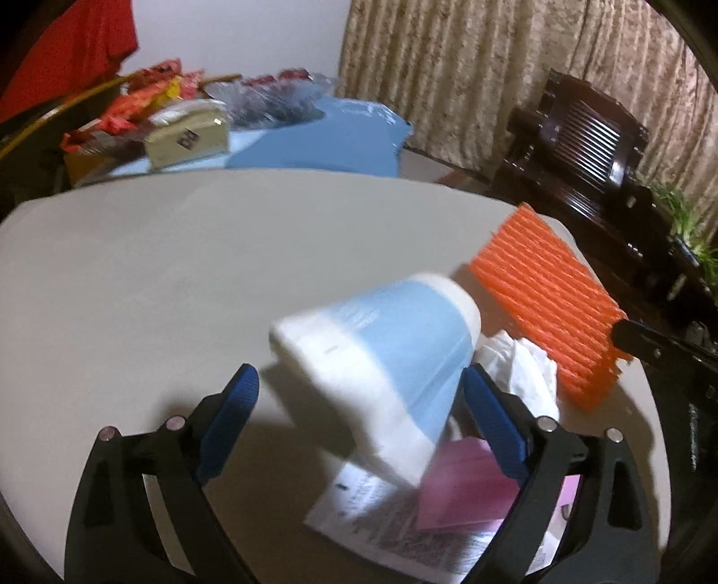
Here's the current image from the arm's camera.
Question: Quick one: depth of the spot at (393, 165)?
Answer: 33.0 centimeters

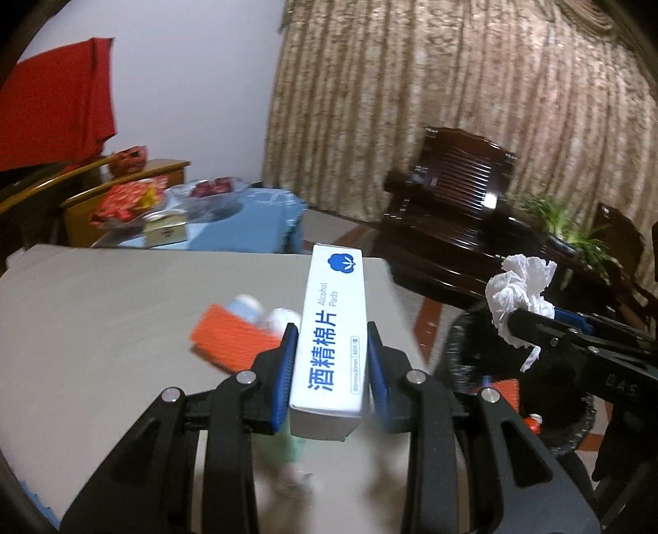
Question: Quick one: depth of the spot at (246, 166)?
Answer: 227.0 centimeters

